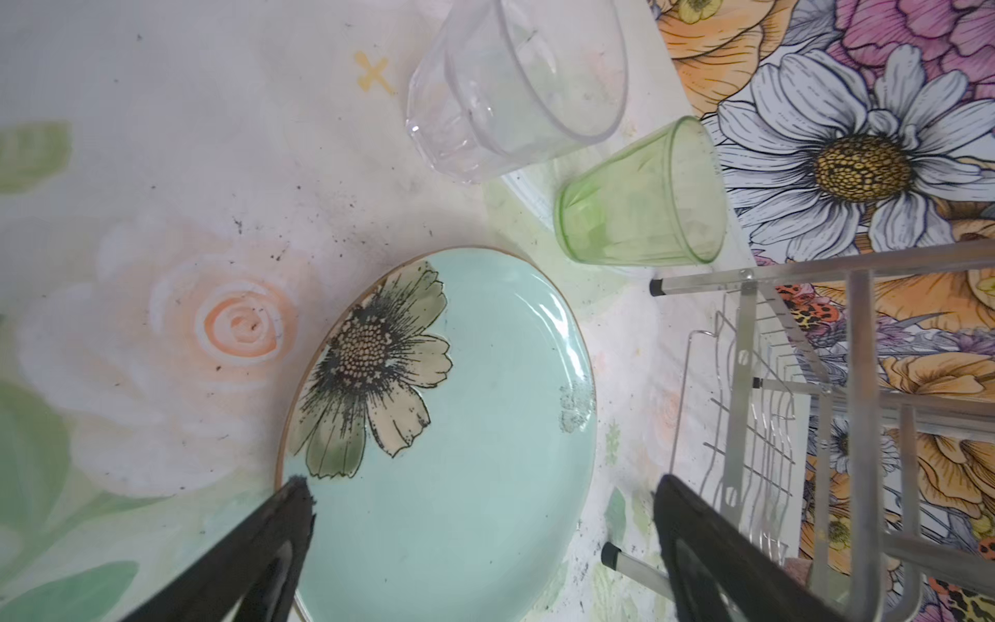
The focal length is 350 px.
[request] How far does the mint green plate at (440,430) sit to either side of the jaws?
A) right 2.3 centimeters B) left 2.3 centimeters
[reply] B
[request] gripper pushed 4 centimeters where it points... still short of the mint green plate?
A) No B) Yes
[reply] B
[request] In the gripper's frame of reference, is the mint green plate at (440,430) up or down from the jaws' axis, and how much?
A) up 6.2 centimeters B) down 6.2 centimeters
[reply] B
